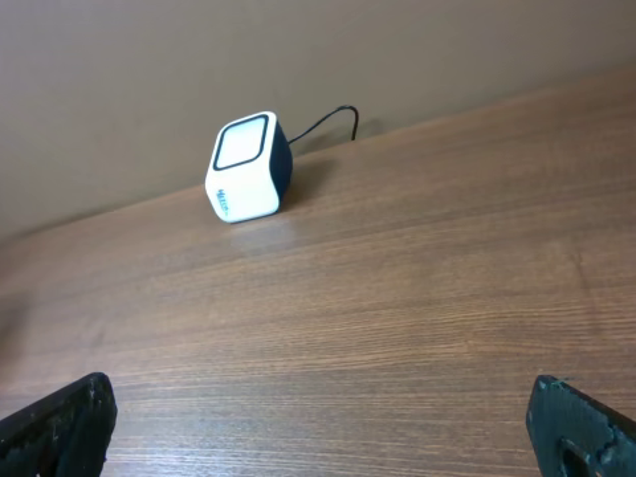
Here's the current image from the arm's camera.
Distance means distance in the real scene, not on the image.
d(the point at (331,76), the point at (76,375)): 45.8 centimeters
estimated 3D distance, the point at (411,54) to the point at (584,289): 38.0 centimeters
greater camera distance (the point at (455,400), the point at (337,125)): The point at (337,125)
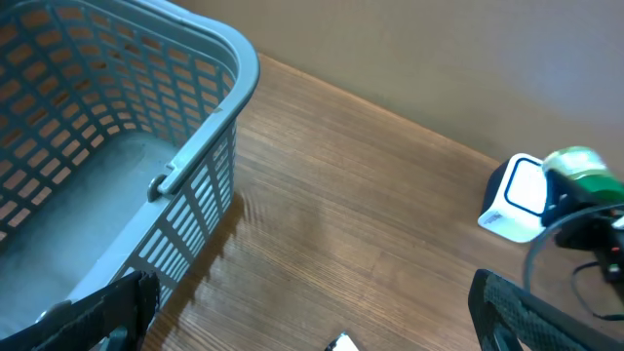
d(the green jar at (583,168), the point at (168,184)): 48.0 centimeters
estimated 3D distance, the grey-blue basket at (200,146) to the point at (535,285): 56.3 centimeters
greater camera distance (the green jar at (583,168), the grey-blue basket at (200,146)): The green jar
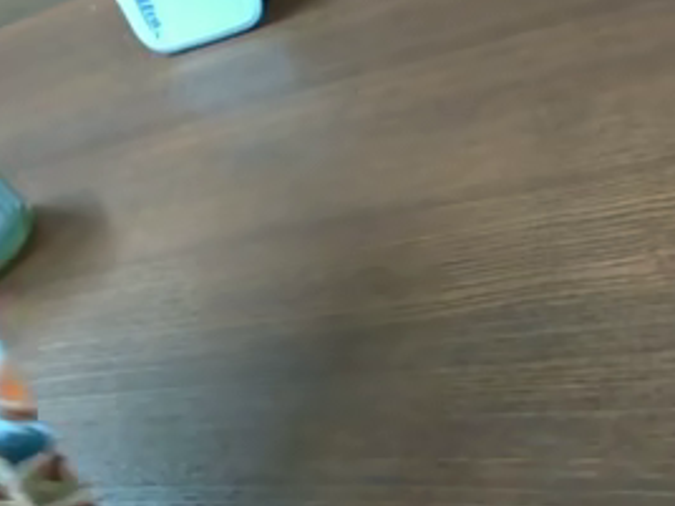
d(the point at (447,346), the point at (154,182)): 20.4 centimeters
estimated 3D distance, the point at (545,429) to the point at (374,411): 5.5 centimeters
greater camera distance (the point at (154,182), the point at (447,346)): The point at (154,182)
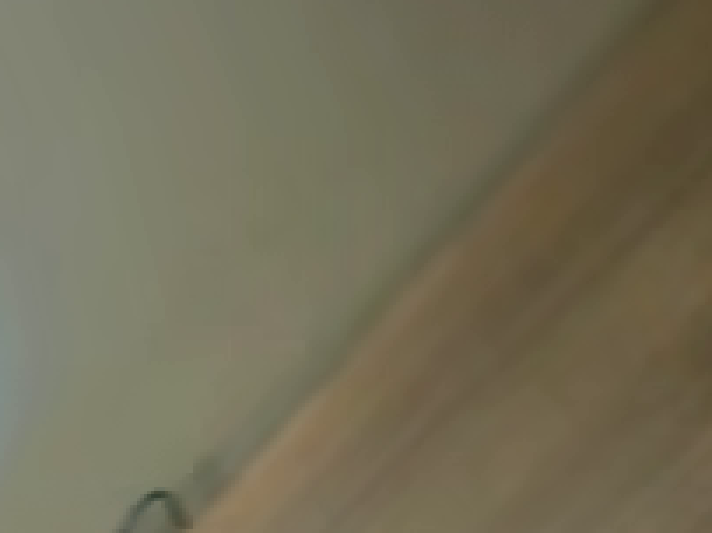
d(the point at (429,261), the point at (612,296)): 15.3 centimeters
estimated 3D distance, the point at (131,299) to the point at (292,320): 10.8 centimeters
